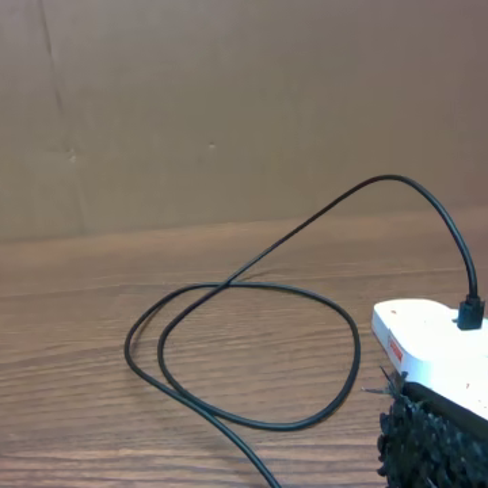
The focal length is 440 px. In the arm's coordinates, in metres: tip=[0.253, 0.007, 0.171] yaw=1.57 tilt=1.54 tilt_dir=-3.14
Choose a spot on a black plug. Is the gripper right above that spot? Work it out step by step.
Black plug: at (471, 315)
Spot straight below the gripper: below the image
Offset right in the image ≈ 0.177 m
Offset up in the image ≈ 0.163 m
Image right, in the arm's axes = (cos(yaw), sin(yaw)) = (cos(1.57), sin(1.57)) = (0.001, 1.000)
Image up, in the arm's axes = (-sin(yaw), cos(yaw)) = (-1.000, 0.001)
Move = offset right × image right + offset up × image up = 0.177 × (0.001, 1.000) + 0.163 × (-1.000, 0.001) = (-0.163, 0.177) m
Goal = tip + move = (0.253, 0.007) + (-0.163, 0.177) = (0.090, 0.184) m
Distance to move = √((-0.163)² + 0.177²) = 0.241 m
Lined up (within 0.02 m)? 0.241 ≥ 0.02, so no
